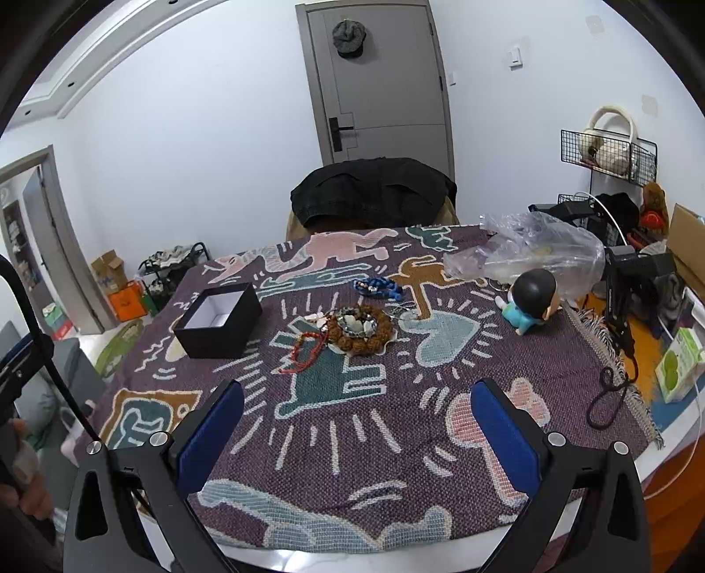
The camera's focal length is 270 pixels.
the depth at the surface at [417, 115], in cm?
Maybe 144.0 cm.
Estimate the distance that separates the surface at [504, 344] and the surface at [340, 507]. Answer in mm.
Roughly 265 mm in a straight line.
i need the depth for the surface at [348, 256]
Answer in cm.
Estimated at 57.8 cm.
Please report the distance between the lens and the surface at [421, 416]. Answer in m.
It's roughly 0.249 m from the lens.
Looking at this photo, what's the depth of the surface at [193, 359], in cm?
About 37.1 cm.
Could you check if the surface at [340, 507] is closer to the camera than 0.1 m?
No
